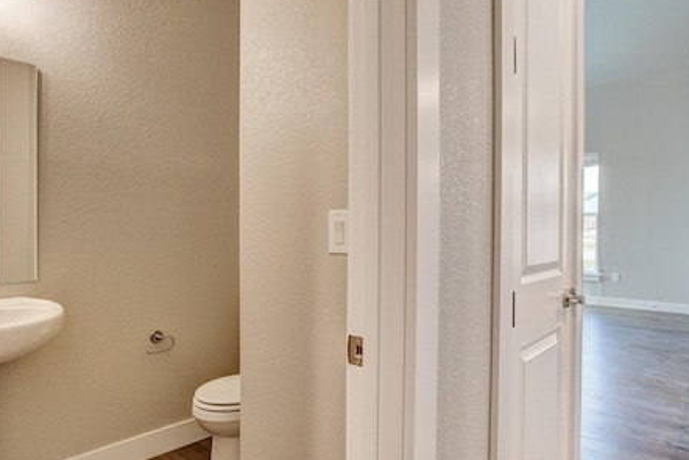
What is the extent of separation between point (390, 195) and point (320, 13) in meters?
0.75

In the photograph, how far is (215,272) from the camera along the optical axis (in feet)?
8.63

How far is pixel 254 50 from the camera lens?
5.04 ft

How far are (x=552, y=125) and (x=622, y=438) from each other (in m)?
2.04

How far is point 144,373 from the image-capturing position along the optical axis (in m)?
2.27

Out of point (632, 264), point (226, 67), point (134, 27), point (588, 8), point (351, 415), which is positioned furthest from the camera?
point (632, 264)

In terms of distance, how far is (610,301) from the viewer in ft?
23.0

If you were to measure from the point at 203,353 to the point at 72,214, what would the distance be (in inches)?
40.9

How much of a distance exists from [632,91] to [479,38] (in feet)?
22.5

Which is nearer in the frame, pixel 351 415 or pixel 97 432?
pixel 351 415

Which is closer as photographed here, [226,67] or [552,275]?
[552,275]

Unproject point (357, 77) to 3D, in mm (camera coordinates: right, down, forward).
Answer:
(21, -288, 880)

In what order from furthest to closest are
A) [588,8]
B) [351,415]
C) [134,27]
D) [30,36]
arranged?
[588,8] → [134,27] → [30,36] → [351,415]

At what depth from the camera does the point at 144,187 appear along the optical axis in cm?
229

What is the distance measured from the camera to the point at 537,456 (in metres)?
1.40

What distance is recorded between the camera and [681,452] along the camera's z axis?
8.12ft

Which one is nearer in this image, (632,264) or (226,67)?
(226,67)

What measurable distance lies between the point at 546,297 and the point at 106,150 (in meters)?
1.97

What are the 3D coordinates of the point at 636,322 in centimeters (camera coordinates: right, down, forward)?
(343, 109, 577)

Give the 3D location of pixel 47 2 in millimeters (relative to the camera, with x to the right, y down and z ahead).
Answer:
(-1304, -996, 1932)

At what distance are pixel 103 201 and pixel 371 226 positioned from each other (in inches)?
68.9

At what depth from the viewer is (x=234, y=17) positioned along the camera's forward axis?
2710 mm

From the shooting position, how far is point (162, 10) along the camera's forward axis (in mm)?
2345
